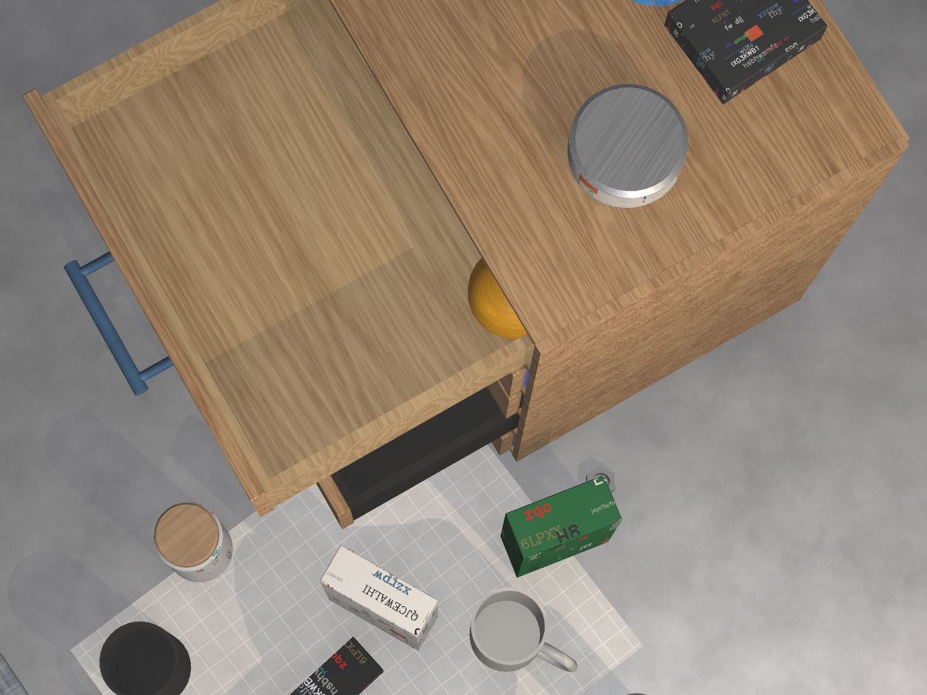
object width the can located at x=627, y=145	0.08 m
the mug located at x=513, y=632 distance from the box located at x=560, y=526	0.18 m
more distant: the can located at x=627, y=145 or the mug located at x=513, y=632	The mug
